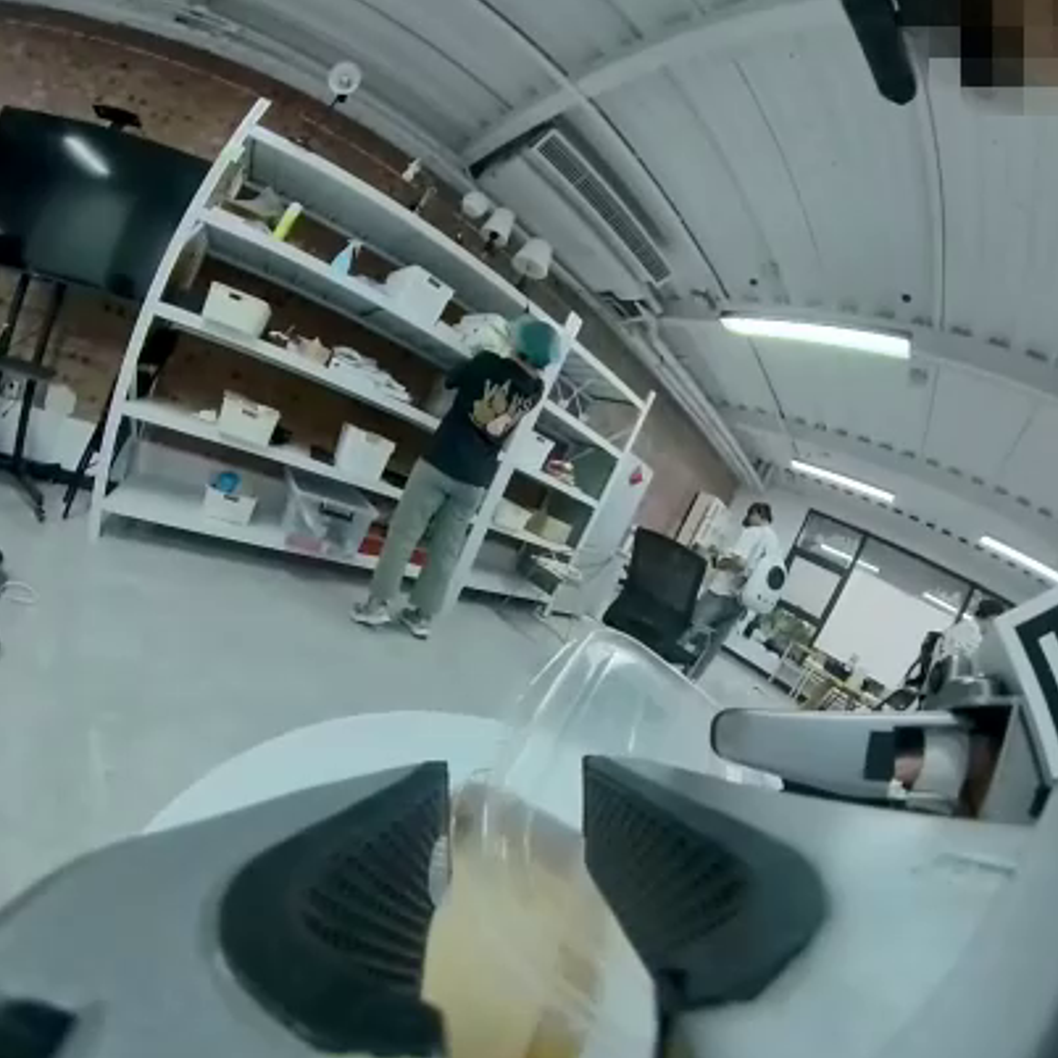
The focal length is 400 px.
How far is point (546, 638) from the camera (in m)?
2.839
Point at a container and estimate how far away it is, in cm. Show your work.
Pixel: (327, 517)
Edge pixels: (284, 508), (368, 530)
Apparent size = sqrt((368 - 284)**2 + (530 - 508)**2) = 87 px
True size ~ 43.1 cm
Distance = focal length * true size / apparent size = 400 * 43.1 / 87 = 198.2 cm
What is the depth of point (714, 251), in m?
2.101
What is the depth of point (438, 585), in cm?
202.2
